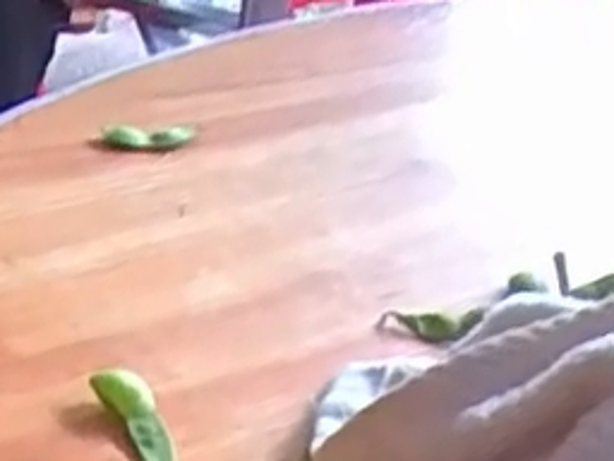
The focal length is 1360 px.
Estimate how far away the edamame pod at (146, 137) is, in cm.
56.8
